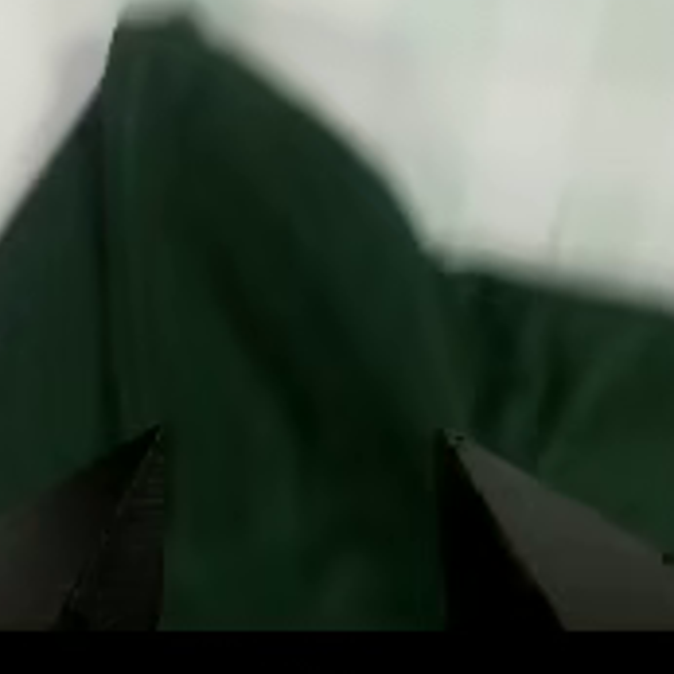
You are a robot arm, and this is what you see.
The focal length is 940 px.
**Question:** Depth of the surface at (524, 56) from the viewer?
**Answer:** Approx. 293 mm.

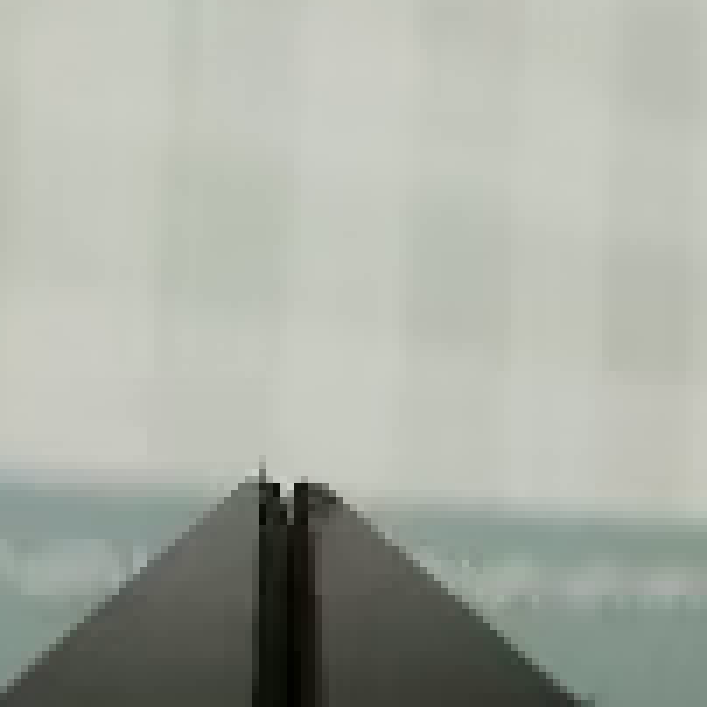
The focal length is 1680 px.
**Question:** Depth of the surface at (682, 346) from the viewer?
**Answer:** Approx. 503 mm.

